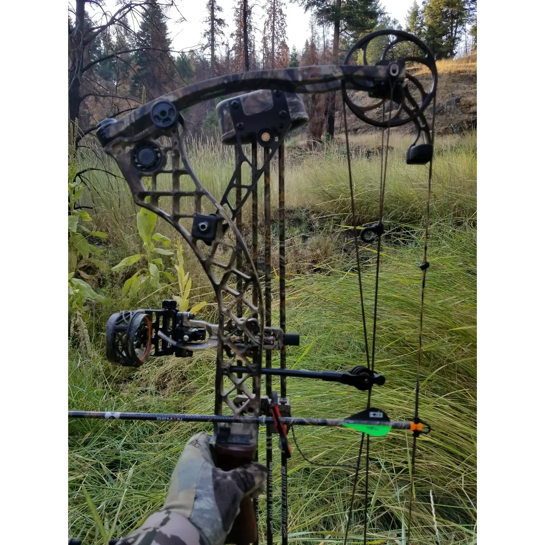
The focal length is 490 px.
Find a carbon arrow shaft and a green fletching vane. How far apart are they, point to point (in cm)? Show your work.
Carbon arrow shaft: pixel (226, 418), depth ≈ 55.2 cm
Green fletching vane: pixel (369, 422), depth ≈ 54.3 cm
Offset in the image plane ≈ 16.0 cm
Depth offset = 55.2 - 54.3 = 0.9 cm
Straight-line distance = √(offset in the image plane² + depth offset²) = √(16.0² + 0.9²) = 16.0 cm
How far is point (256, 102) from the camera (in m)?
0.55
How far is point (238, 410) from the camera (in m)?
0.56
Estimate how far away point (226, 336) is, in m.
0.56
